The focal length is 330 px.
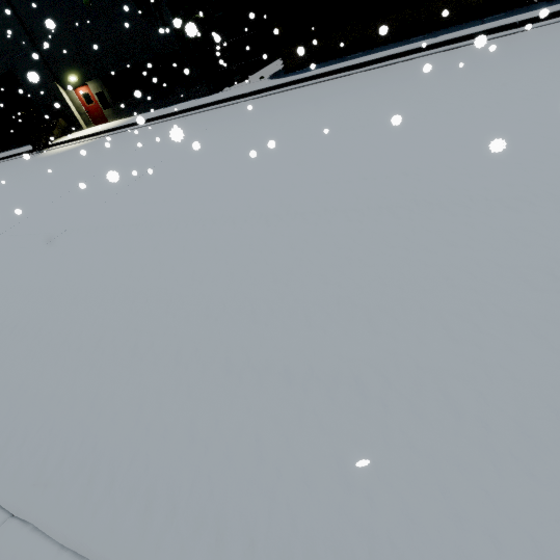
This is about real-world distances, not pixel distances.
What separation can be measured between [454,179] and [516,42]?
834 cm

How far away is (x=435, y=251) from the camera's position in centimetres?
363

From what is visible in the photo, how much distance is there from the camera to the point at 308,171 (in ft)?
20.9

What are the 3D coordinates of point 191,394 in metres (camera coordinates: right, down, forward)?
(-0.82, 1.05, 3.12)

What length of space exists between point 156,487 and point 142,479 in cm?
15

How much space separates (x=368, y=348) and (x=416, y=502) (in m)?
1.16

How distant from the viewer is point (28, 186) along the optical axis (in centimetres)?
1348

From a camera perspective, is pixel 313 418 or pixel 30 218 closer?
pixel 313 418

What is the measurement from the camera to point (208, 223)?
5847mm

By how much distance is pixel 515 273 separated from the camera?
312cm

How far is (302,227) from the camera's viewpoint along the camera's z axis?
4823mm

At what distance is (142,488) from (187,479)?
1.21 ft

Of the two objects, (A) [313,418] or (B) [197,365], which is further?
(B) [197,365]

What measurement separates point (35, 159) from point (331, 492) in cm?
2437

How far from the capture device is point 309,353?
309cm

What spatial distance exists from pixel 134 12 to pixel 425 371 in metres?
21.4

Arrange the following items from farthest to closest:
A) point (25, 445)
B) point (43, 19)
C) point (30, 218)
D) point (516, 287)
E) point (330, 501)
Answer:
point (43, 19) > point (30, 218) > point (25, 445) > point (516, 287) > point (330, 501)

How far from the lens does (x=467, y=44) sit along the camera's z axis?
35.0ft

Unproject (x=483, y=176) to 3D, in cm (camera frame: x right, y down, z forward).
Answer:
(278, -143, 451)

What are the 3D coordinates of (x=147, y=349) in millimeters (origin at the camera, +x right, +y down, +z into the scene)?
(-1495, 776, 3763)

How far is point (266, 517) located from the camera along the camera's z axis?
7.22ft

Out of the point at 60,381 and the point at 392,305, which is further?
the point at 60,381

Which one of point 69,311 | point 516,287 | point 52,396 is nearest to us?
point 516,287
